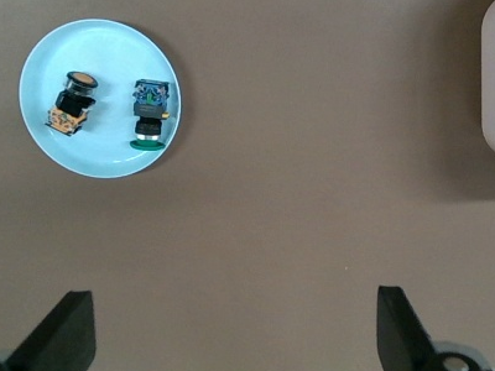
What distance along the pointing axis separates the jaws from the blue plate located at (107, 50)?
A. 395 millimetres B. 819 millimetres
=> A.
Right or left: which way to slide the gripper toward the blue plate located at (107, 50)?
A. right B. left
=> B.
How far vertically does the blue plate located at (107, 50) sit from the gripper's forward line, in the gripper's own frame?
A. 104 millimetres up B. 104 millimetres down
=> A.
